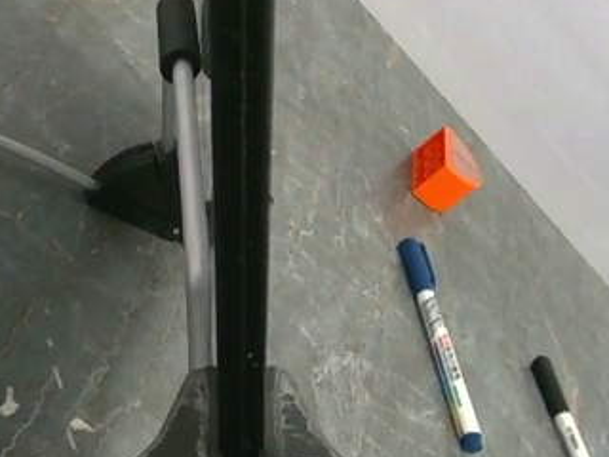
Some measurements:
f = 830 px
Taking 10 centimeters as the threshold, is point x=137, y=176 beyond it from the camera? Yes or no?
yes
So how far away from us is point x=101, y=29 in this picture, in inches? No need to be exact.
I'd estimate 16 inches.
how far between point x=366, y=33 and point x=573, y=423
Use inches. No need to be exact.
My estimate is 15 inches.
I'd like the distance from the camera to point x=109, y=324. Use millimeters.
Looks like 293 millimeters.
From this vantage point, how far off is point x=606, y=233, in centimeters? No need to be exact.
Close to 81 centimeters.
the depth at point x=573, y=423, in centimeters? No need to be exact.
Around 51 centimeters.
